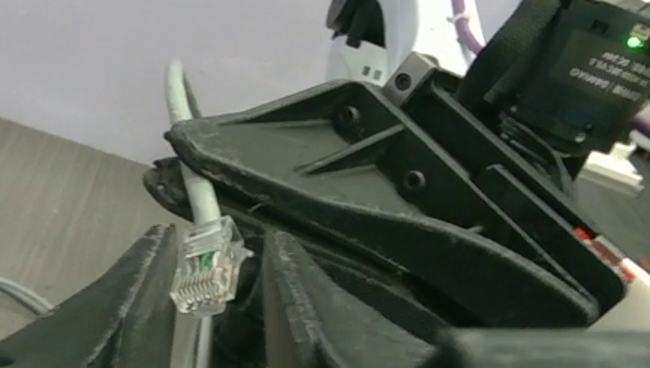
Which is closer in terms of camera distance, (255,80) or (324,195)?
(324,195)

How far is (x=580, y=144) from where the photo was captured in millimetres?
263

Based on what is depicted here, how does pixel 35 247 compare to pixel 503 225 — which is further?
pixel 35 247

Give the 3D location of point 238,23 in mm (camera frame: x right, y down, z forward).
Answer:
(-105, -195, 772)

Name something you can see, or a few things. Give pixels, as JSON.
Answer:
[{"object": "clear plug", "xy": [208, 264]}]

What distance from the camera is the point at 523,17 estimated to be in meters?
0.277

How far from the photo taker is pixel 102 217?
28.39 inches

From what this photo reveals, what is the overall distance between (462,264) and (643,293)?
5.5cm

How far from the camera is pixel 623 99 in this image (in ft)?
0.852

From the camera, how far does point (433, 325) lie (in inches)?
7.49

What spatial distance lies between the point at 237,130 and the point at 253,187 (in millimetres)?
20

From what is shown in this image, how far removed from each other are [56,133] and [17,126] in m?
0.056

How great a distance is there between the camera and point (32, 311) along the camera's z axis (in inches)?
22.73

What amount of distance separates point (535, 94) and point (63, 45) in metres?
0.656

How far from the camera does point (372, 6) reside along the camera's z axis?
53.8cm

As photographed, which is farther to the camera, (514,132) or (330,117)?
(514,132)

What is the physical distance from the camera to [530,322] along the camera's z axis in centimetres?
18.8

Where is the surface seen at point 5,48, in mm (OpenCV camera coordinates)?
(-399, -169, 754)
